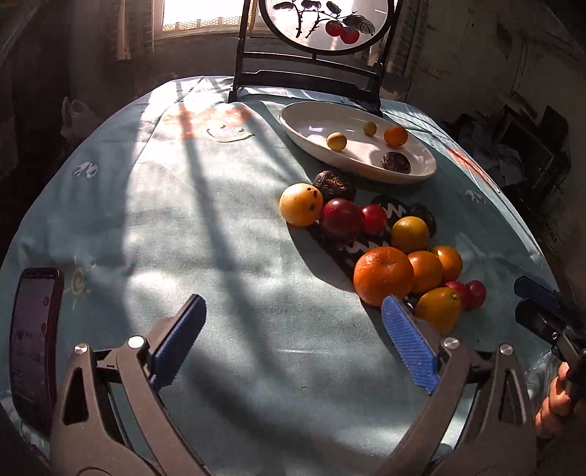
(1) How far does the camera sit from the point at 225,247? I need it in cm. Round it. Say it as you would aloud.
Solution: Eighteen centimetres.
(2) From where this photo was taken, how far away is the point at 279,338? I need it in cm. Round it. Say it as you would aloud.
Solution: Fourteen centimetres.
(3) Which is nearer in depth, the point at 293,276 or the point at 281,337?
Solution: The point at 281,337.
